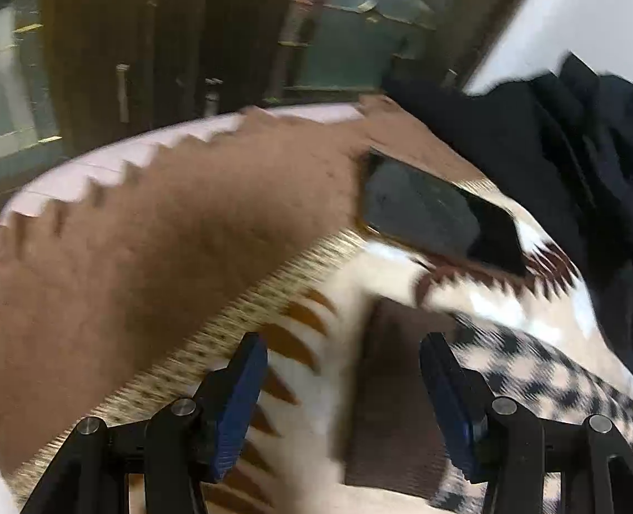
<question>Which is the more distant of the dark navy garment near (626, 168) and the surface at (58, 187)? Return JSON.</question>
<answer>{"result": "dark navy garment near (626, 168)"}</answer>
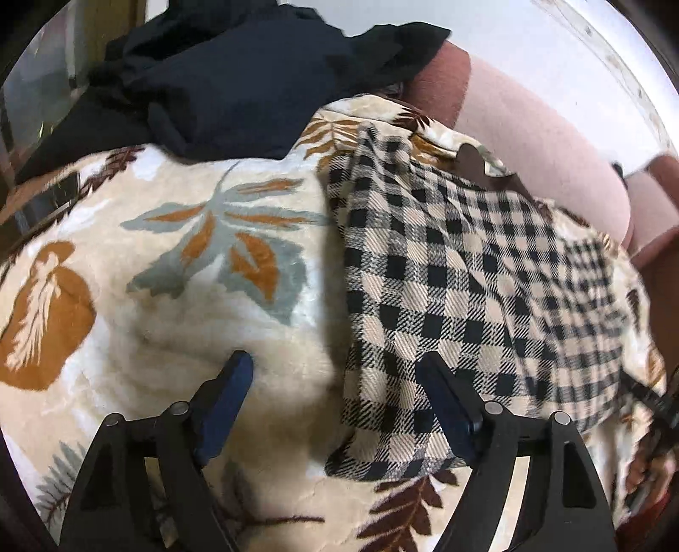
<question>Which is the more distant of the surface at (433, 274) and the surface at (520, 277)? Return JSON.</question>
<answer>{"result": "surface at (520, 277)"}</answer>
